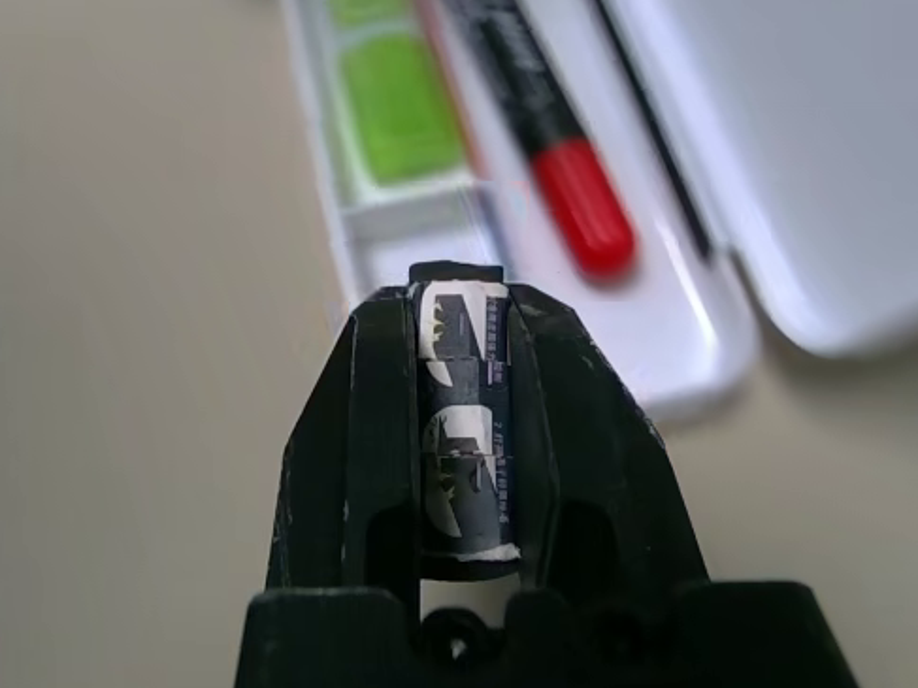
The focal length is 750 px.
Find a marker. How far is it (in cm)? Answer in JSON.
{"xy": [570, 176], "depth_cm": 17.7}
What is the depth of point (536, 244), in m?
0.181
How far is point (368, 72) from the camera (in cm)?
19.4
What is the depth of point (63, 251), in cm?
18.6
